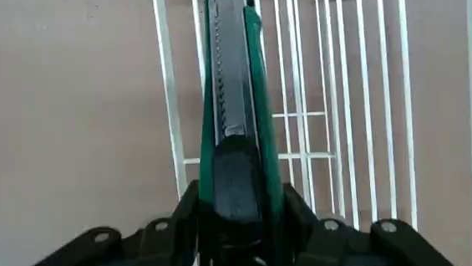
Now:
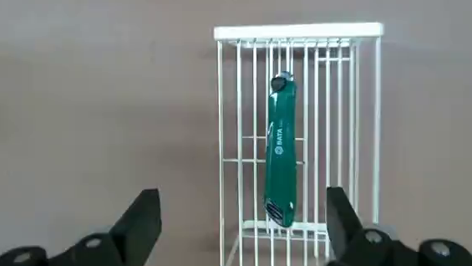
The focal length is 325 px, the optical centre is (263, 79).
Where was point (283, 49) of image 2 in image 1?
out of view
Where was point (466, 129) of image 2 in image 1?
out of view
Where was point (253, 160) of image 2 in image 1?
hidden
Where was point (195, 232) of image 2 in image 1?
hidden
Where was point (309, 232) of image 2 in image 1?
hidden
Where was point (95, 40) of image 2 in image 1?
[8, 0]
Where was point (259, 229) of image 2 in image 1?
hidden
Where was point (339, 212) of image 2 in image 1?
on the gripper
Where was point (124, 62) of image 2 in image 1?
[52, 28]
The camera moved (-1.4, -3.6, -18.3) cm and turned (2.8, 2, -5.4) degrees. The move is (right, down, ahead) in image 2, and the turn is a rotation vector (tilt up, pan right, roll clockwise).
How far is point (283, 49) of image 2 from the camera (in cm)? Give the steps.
In image 1: out of view, so can't triangulate
Depth by eye ~ 51.3 cm
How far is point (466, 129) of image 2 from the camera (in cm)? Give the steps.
In image 1: out of view, so can't triangulate
Depth by eye ~ 48.5 cm
